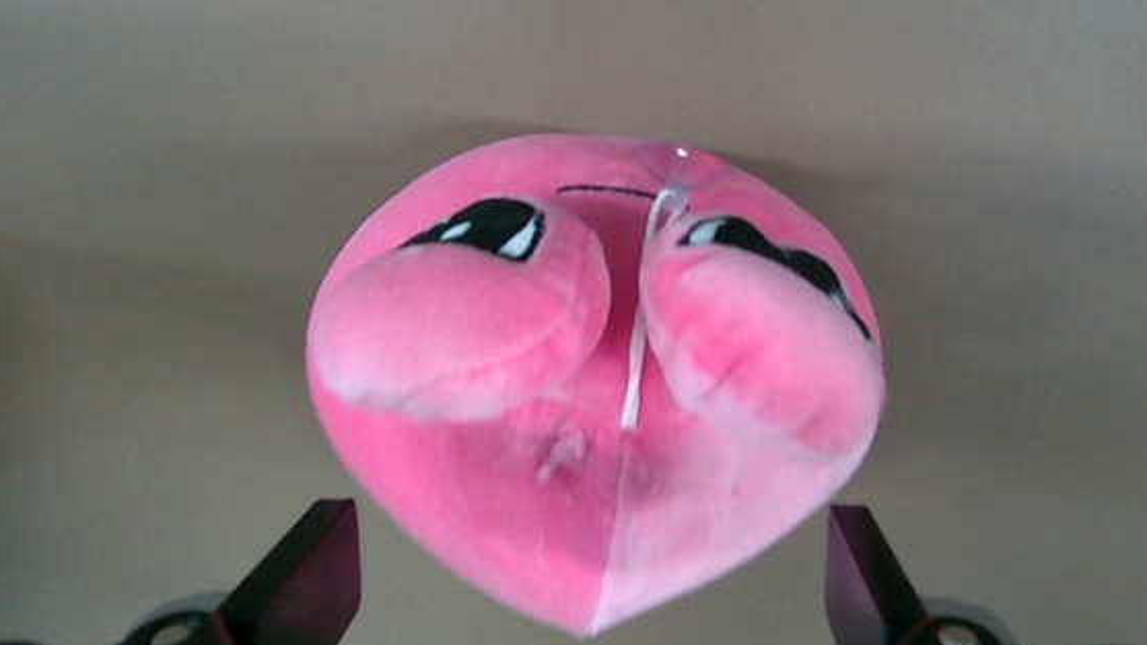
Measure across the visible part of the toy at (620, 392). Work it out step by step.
True size: about 14.1 cm
Endpoints: (449, 163), (745, 559)
Size in pixels = sqrt((745 - 449)^2 + (559 - 163)^2) = 494 px
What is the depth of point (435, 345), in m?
0.135
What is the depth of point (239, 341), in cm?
33.3
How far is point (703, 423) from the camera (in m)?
0.189
